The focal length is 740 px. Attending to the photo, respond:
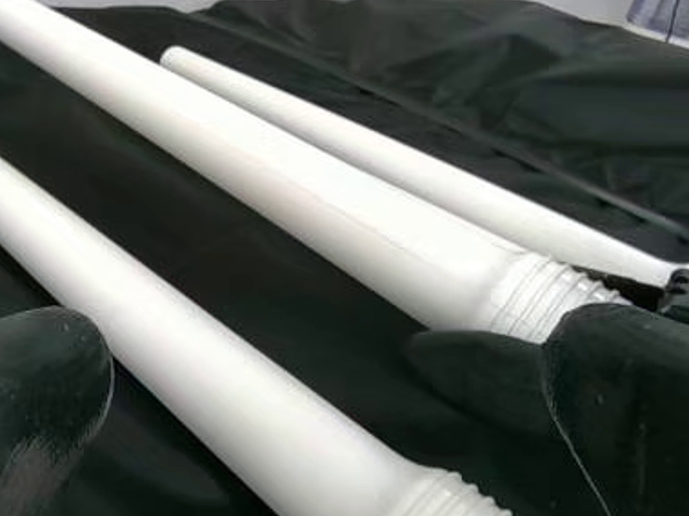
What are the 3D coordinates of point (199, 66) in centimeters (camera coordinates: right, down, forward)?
(-8.4, -11.1, 42.9)

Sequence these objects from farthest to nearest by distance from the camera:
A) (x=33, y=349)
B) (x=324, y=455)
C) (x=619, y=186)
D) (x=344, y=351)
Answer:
1. (x=619, y=186)
2. (x=344, y=351)
3. (x=324, y=455)
4. (x=33, y=349)

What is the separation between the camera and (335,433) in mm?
216

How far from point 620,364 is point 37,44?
14.33 inches

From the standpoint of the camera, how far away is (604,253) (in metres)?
0.295

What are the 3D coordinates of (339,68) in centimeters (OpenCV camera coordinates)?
(-0.6, -17.7, 70.1)

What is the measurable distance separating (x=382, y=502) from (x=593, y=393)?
0.383 feet

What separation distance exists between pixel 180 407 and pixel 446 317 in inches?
3.65

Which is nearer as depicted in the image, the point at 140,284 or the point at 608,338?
the point at 608,338

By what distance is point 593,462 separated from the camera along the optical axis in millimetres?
91

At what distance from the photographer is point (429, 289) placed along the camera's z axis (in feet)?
0.827

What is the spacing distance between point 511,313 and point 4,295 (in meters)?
0.200

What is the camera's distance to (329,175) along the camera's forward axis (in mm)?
290

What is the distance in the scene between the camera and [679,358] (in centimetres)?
7.8

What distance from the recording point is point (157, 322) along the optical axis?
0.251 m

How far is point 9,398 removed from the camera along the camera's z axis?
2.72 inches

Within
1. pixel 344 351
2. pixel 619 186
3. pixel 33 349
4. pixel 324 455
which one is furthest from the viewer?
pixel 619 186

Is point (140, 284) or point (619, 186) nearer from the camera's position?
point (140, 284)

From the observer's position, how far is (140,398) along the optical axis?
25.8cm

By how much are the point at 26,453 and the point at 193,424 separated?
172mm

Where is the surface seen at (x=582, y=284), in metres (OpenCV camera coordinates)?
(0.073, 0.008, 0.238)

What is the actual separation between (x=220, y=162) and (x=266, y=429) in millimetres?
133

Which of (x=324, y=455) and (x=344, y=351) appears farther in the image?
(x=344, y=351)
